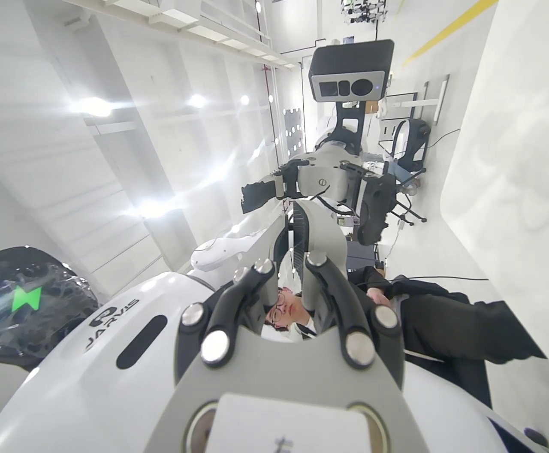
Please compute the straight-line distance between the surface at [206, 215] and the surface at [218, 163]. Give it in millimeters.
About 1262 mm
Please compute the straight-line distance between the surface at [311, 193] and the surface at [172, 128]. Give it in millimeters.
About 4320 mm
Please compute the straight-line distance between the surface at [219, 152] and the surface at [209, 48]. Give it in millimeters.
About 2128 mm
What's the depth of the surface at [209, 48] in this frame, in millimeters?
About 4079 mm
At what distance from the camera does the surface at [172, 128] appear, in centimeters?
About 357.1 cm
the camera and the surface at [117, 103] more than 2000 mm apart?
Yep
